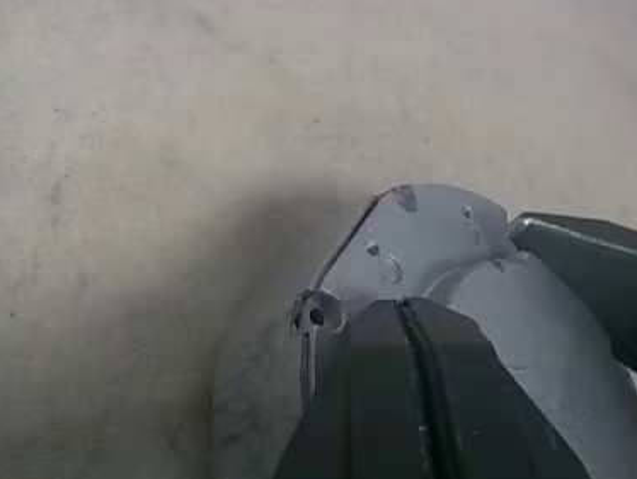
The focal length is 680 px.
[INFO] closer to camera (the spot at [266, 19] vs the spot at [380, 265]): The spot at [380, 265]
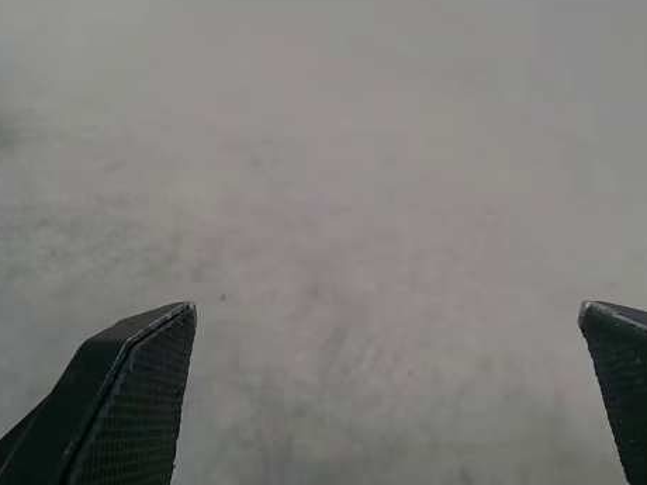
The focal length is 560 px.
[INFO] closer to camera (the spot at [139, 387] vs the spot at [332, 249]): The spot at [139, 387]
